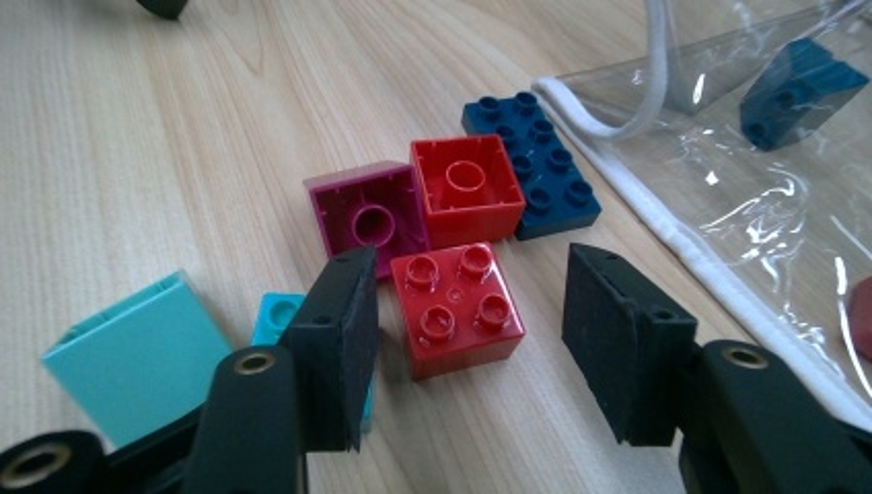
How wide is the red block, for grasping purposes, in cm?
Approximately 3.0 centimetres.
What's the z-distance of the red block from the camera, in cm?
Approximately 12.4 centimetres.
